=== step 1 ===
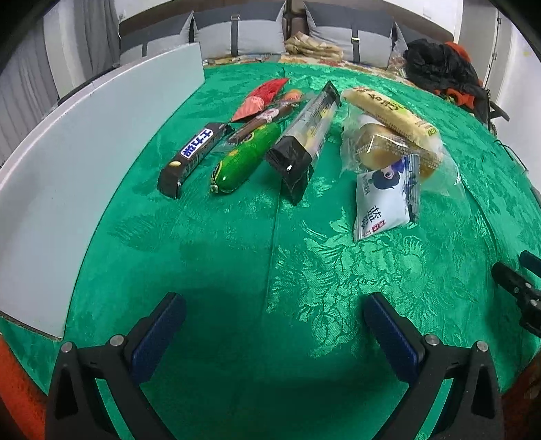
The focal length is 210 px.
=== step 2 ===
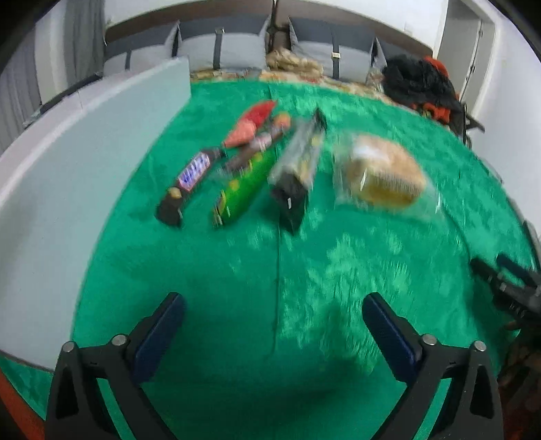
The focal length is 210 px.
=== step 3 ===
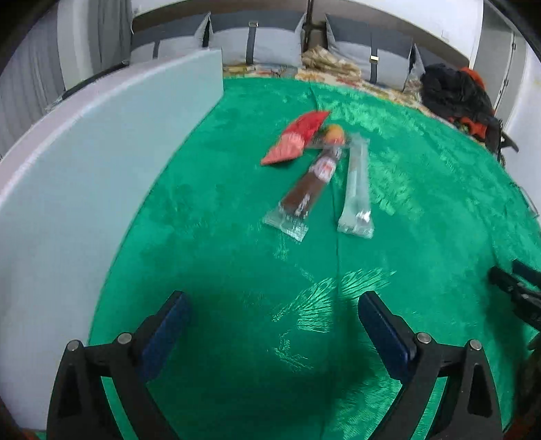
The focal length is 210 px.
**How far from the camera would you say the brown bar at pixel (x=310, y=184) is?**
0.166 meters.

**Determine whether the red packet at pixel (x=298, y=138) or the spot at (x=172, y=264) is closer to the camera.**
The spot at (x=172, y=264).

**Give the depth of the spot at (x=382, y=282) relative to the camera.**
0.129 meters.

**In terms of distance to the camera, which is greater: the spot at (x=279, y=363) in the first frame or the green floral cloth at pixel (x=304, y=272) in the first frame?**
The green floral cloth at pixel (x=304, y=272) in the first frame.

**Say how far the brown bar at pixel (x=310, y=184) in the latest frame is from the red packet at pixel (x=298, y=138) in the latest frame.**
0.058 meters.

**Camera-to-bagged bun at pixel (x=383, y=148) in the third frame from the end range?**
0.146 meters.

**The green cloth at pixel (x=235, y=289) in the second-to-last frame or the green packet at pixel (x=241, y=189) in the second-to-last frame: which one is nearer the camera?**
The green cloth.

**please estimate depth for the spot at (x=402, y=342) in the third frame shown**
0.062 meters.

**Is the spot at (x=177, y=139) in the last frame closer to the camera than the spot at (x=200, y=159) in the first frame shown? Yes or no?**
No.

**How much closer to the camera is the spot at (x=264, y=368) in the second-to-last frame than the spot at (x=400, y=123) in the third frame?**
0.236 meters.

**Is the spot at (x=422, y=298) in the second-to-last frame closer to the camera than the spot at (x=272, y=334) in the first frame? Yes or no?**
No.

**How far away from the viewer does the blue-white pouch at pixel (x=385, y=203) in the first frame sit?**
0.119 meters.

